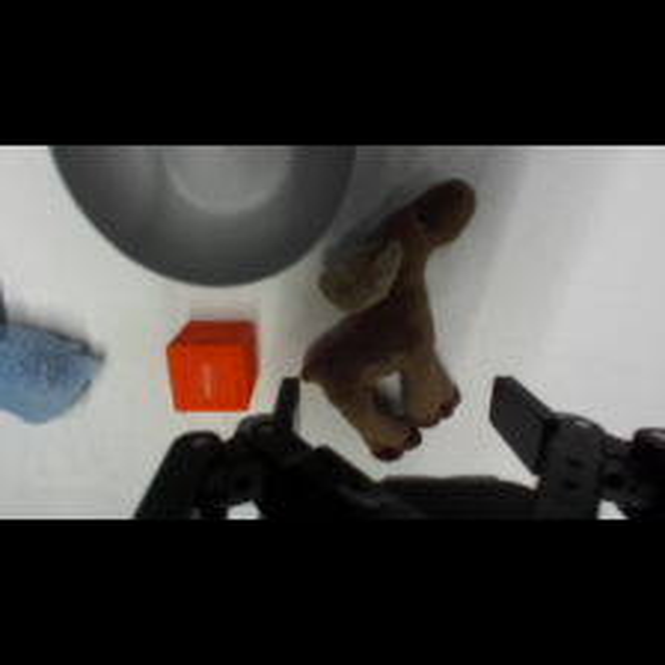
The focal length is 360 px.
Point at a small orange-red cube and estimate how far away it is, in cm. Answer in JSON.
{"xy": [212, 363], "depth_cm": 26.5}
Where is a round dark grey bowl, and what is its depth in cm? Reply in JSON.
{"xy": [209, 209], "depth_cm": 26.7}
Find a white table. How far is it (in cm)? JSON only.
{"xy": [580, 268], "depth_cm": 29.6}
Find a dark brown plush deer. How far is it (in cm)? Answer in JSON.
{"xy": [390, 333], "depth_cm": 25.5}
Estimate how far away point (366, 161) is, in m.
0.262
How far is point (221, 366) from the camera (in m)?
0.266
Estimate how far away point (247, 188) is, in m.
0.264
